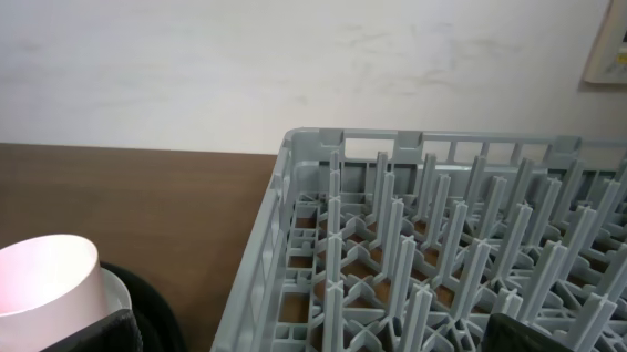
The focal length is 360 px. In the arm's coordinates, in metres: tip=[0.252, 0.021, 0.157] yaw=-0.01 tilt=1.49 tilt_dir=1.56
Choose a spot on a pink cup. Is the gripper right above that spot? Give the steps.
Pink cup: at (30, 291)
Going straight down, the gripper lands: below the image
Gap right in the image ≈ -0.203 m
Gap up in the image ≈ 0.125 m
Image right, in the arm's axes = (cos(yaw), sin(yaw)) = (cos(-0.01), sin(-0.01)) = (1.000, -0.010)
Image up, in the arm's axes = (-sin(yaw), cos(yaw)) = (0.010, 1.000)
Move = gap right × image right + gap up × image up = -0.203 × (1.000, -0.010) + 0.125 × (0.010, 1.000) = (-0.202, 0.127) m
Target = tip + move = (0.252, 0.021) + (-0.202, 0.127) = (0.050, 0.148) m
Distance to move = √((-0.202)² + 0.127²) = 0.239 m
Lined up (within 0.02 m)? 0.239 ≥ 0.02, so no
